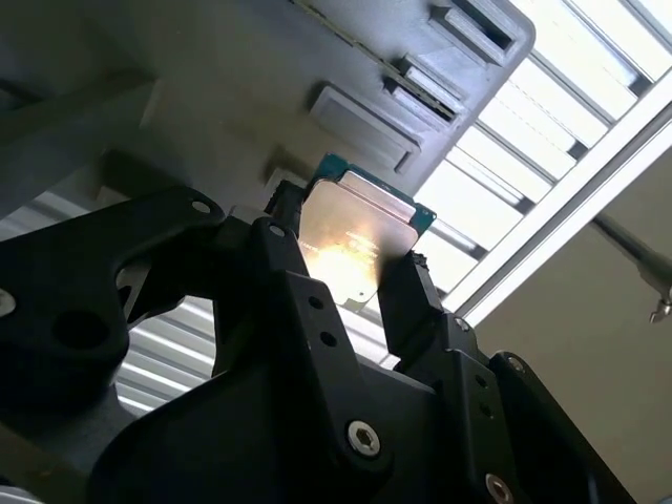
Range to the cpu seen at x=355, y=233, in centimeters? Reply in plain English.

The camera sees the cpu seen at x=355, y=233 at a depth of 14.0 cm.

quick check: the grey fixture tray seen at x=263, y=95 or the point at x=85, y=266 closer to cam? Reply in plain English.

Checking the grey fixture tray seen at x=263, y=95 against the point at x=85, y=266, the one with less depth is the point at x=85, y=266.

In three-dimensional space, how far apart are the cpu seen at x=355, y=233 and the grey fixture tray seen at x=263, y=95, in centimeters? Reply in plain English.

In the real scene, the cpu seen at x=355, y=233 and the grey fixture tray seen at x=263, y=95 are separated by 10.6 cm, point to point.

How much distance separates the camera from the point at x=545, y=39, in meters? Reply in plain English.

The point at x=545, y=39 appears at a camera distance of 0.200 m.

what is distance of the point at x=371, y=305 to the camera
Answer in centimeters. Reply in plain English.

The point at x=371, y=305 sits 28.5 cm from the camera.

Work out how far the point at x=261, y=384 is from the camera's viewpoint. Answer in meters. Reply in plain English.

The point at x=261, y=384 has a depth from the camera of 0.072 m.

